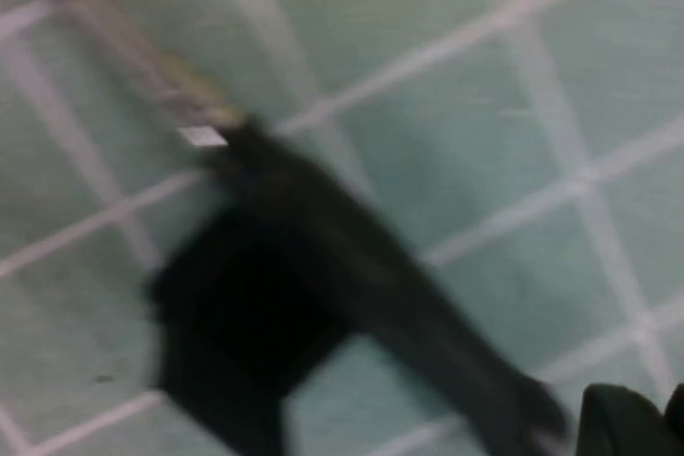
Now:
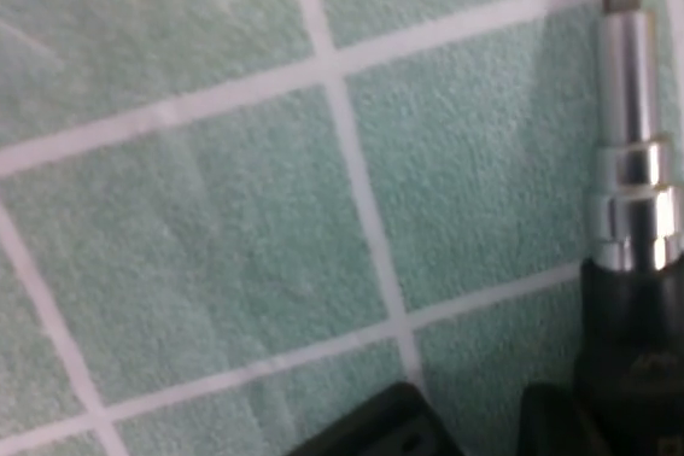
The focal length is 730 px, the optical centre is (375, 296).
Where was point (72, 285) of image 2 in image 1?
out of view
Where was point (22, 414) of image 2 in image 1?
out of view
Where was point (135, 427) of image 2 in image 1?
out of view
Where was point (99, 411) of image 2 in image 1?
out of view
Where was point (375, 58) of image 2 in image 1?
[43, 12]
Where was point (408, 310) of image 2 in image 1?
[122, 196]
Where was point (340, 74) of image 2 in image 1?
[21, 28]
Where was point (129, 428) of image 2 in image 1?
out of view
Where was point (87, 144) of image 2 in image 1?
out of view
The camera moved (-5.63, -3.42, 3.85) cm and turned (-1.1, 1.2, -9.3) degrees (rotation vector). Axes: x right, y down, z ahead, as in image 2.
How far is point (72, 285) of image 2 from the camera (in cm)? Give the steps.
Match in image 1: out of view, so can't triangulate
Estimated depth ~ 10.5 cm
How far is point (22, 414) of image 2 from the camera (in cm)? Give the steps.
Match in image 1: out of view, so can't triangulate
Estimated depth ~ 11.0 cm
